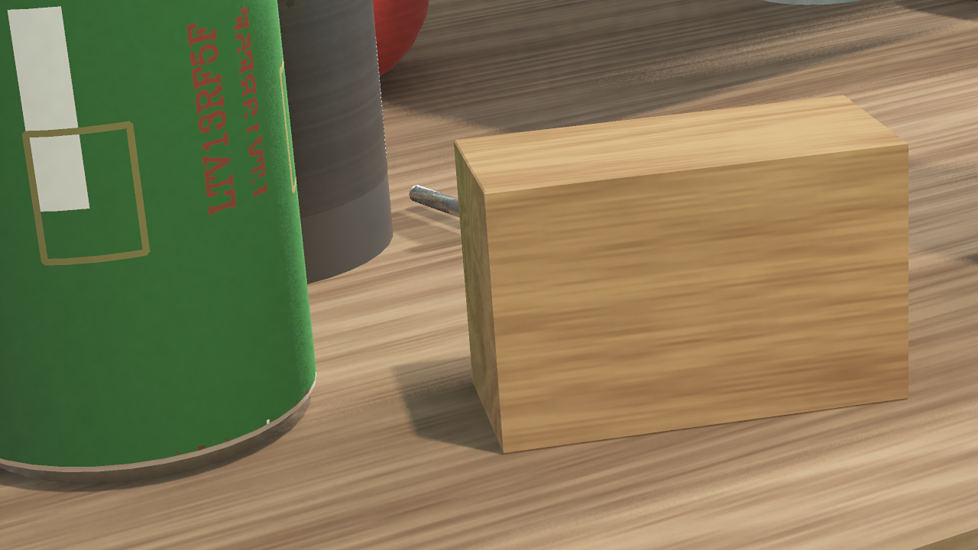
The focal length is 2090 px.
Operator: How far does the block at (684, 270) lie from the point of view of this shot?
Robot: 13.7in.
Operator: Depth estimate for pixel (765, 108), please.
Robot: 14.7in.
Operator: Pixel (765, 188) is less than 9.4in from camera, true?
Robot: No.
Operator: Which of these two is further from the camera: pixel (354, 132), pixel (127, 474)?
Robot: Pixel (354, 132).
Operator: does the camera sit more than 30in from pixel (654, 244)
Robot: No.
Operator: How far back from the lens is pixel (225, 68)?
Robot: 13.4in.
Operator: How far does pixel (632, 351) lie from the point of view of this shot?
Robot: 13.9in.
